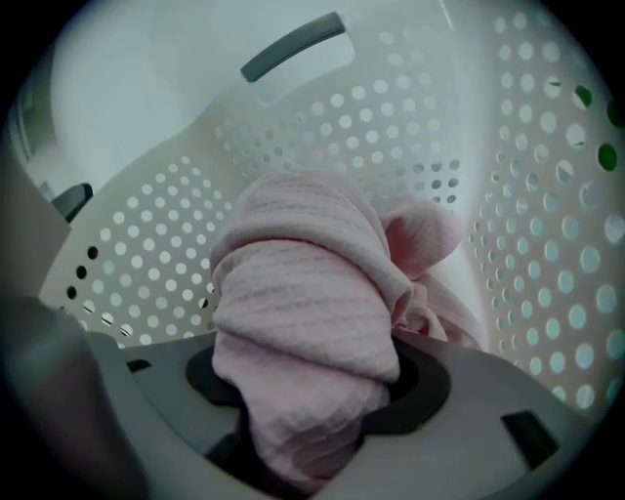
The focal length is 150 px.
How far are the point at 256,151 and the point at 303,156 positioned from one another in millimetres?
123

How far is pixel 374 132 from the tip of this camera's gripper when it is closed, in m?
0.36

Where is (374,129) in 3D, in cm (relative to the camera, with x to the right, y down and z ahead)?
(12.9, -25.1, 24.5)

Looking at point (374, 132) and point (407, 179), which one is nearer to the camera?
point (374, 132)

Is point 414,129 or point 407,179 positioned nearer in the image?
point 414,129

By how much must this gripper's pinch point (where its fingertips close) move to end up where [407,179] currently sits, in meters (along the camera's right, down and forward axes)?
(0.241, -0.225, 0.199)

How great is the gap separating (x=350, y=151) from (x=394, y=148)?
10.0 cm

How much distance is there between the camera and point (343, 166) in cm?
32.3

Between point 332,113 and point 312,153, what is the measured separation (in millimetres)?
100

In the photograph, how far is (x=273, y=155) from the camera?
32.6cm

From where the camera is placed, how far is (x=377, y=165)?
0.995 feet

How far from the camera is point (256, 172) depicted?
36.7 cm

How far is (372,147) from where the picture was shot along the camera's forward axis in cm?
27.7

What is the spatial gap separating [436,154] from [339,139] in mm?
226

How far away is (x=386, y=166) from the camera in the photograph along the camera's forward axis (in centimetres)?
30.0

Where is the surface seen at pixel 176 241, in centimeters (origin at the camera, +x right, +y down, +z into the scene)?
(-37.2, -2.0, 31.8)

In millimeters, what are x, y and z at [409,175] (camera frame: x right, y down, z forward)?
(235, -178, 297)

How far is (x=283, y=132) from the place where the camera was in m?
0.28

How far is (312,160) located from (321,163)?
0.081ft

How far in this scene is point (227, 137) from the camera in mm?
297

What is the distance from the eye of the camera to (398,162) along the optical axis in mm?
284

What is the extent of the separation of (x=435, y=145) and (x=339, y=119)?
0.22 meters
